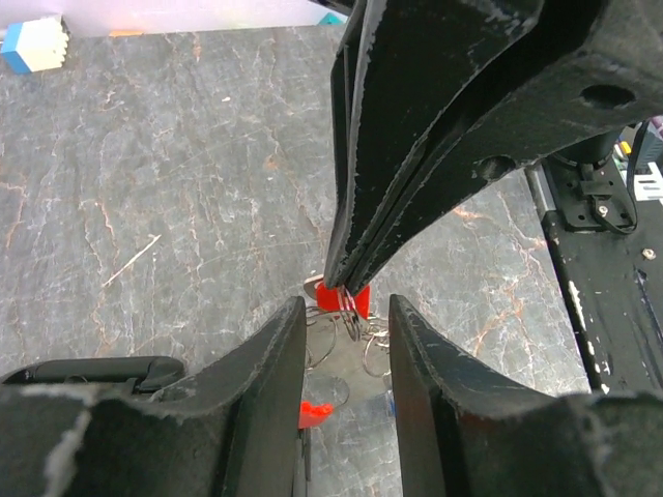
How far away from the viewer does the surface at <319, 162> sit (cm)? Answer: about 48 centimetres
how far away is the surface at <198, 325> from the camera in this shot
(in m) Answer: about 0.39 metres
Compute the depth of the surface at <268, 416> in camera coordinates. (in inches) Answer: about 3 inches
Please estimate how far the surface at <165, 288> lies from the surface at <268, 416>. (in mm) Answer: about 359 millimetres
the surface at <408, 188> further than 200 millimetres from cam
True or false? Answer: false
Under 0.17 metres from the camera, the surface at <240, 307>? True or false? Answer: false
